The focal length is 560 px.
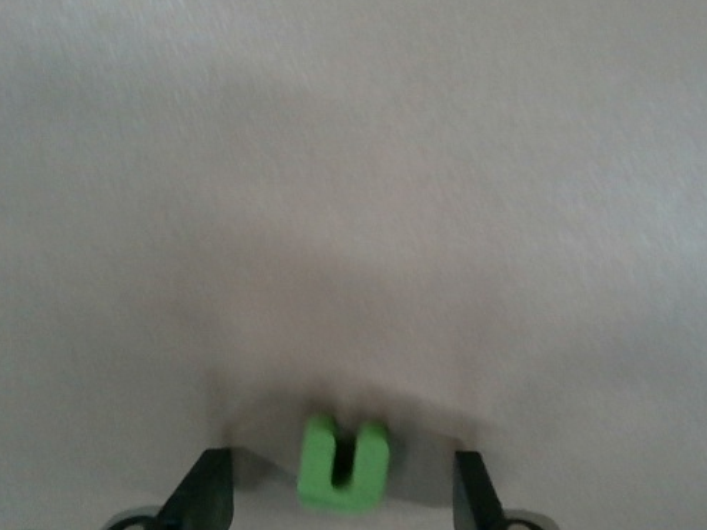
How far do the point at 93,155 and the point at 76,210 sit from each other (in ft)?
0.05

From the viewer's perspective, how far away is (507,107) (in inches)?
5.27

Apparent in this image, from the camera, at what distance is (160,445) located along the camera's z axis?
15.2 cm

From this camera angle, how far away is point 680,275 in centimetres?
13.9

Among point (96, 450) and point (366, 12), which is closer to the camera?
point (366, 12)

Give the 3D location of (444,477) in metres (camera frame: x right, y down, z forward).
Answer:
(0.025, 0.059, 0.151)

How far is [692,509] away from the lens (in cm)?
15.0

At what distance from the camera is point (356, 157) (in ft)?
0.45

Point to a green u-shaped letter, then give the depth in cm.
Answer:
[344,465], 15.0 cm

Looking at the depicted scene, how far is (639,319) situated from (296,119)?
0.10 meters

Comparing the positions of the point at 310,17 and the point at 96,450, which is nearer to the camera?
the point at 310,17

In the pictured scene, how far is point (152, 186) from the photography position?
0.459ft

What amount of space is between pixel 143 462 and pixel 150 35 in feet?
0.36

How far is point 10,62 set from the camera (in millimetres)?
136

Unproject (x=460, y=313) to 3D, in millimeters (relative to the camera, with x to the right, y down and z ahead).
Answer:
(28, 13, 143)

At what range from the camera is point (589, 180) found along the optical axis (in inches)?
5.35

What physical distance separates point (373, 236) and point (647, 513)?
0.11 m
